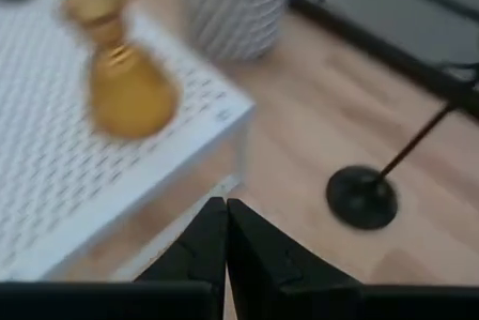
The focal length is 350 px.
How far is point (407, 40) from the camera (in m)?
0.434
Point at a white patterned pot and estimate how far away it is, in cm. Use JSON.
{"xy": [233, 2], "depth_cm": 36.7}
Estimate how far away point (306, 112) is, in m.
0.411
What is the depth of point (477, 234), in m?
0.330
